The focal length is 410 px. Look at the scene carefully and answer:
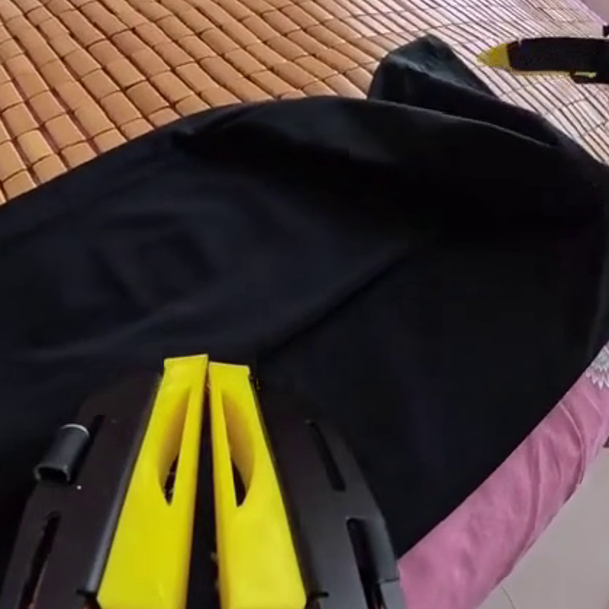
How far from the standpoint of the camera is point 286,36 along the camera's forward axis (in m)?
0.390

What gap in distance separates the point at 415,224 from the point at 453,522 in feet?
0.661

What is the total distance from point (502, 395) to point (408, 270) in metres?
0.105

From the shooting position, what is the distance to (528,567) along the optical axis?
80.1 centimetres

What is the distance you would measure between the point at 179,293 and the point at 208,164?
106 millimetres

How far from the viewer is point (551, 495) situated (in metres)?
0.261

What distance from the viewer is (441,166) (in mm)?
299

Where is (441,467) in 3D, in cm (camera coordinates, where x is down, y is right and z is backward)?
(9.5, 8.7, -23.2)

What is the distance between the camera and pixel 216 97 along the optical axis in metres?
0.330

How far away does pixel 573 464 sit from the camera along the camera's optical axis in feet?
0.905

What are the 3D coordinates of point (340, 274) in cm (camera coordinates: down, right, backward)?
(-1.9, 2.3, -26.2)

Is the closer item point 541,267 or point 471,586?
point 471,586

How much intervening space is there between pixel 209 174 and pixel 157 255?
0.247 ft

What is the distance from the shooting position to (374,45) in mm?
406

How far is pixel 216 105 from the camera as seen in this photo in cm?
32.6

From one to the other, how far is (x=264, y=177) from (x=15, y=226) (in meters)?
0.179

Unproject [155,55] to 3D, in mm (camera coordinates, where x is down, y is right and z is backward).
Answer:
(-246, -130, -341)

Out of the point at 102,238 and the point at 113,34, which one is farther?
the point at 113,34

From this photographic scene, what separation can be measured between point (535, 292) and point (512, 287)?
2.2 centimetres

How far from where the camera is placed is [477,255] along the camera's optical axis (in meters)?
0.295

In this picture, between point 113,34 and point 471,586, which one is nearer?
point 471,586
